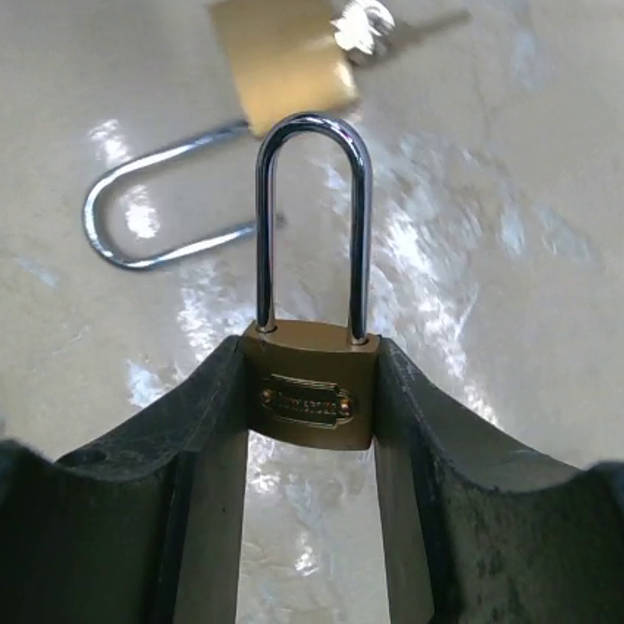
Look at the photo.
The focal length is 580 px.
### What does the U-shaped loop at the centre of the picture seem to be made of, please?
Shiny, silvery metal.

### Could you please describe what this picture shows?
A gripper with dark fingers holds a brass-coloured padlock with a long shackle above a glossy beige-grey surface, where a similar padlock lies open.

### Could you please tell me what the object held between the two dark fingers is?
It is a padlock with a long shackle.

### I'm trying to tell which is farther from the camera, the object at x=281, y=43 or the small brass padlock at x=307, y=405. Format: JSON
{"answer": "object at x=281, y=43"}

